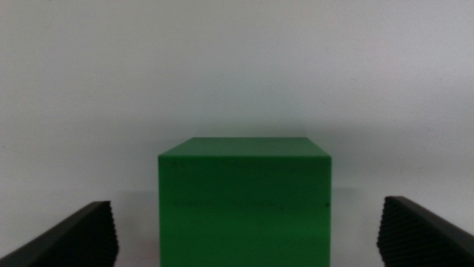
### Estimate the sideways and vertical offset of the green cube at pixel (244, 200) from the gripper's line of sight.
Left 0.3 centimeters, up 1.9 centimeters

